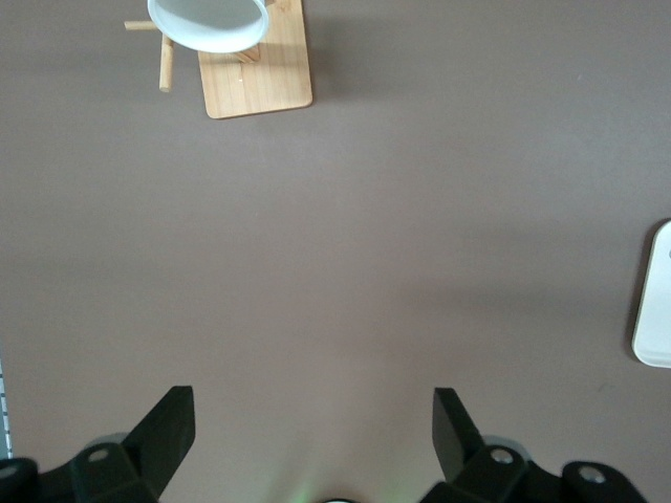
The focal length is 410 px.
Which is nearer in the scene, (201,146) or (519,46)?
(519,46)

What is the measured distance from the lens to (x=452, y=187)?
1.957 feet

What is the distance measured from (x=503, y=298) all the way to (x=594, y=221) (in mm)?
168

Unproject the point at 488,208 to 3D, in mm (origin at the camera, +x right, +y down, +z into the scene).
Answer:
(219, -71, 596)

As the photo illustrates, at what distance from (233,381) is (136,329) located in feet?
0.627

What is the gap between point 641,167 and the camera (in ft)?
1.842

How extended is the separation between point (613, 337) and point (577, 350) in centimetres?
5.5

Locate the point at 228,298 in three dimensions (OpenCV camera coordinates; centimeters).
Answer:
(-18.3, 7.0, 67.1)

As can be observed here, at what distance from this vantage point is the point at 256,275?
0.657m

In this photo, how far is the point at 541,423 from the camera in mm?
647

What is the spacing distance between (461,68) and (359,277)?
0.335 metres

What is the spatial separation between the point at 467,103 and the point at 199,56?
1.304 ft

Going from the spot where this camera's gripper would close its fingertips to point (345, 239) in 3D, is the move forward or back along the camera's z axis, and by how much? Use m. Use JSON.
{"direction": "forward", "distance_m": 0.465}

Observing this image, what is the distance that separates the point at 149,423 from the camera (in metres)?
0.122

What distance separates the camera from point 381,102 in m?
0.587

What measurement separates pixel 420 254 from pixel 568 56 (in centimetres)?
33.6

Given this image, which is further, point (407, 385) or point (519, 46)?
point (407, 385)

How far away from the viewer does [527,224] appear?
59.4 centimetres

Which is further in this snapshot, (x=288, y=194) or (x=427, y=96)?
(x=288, y=194)

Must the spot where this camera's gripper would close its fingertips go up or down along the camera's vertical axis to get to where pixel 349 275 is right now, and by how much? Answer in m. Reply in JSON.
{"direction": "up", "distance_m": 0.032}

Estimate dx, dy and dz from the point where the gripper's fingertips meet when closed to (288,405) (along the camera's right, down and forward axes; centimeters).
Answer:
(-7.6, 19.3, 53.0)

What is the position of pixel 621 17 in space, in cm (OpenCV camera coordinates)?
(37.1, -31.4, 53.1)

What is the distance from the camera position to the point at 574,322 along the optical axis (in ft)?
2.006

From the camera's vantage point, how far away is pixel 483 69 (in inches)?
22.14

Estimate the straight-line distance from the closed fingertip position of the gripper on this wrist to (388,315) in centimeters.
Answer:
48.9
